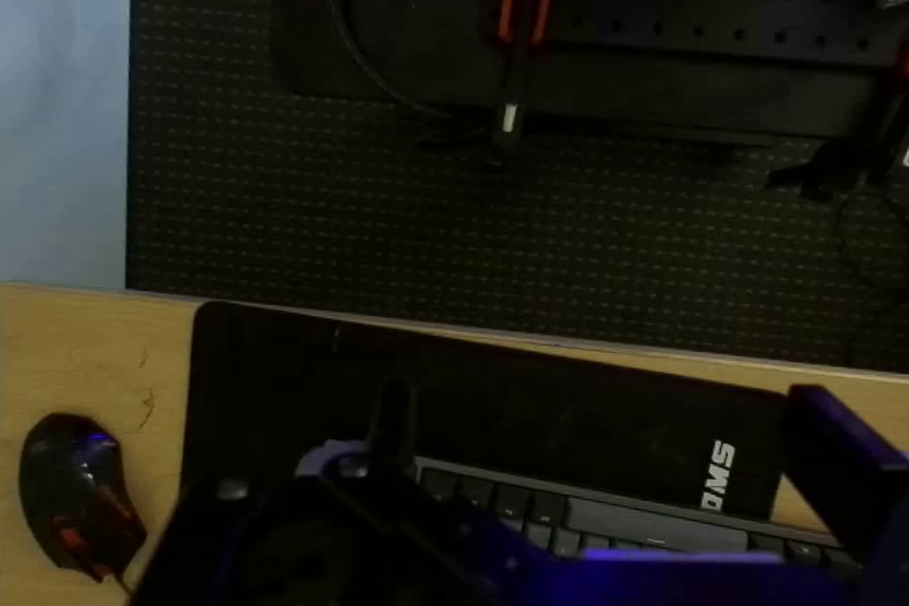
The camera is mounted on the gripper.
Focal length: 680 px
If the photo were rotated a quarter turn clockwise, would the mouse end up nearer the top or bottom?
A: top
B: bottom
A
To drag the mouse away from the centre of the photo, which way should it be pulled, right or left?
A: right
B: left
B
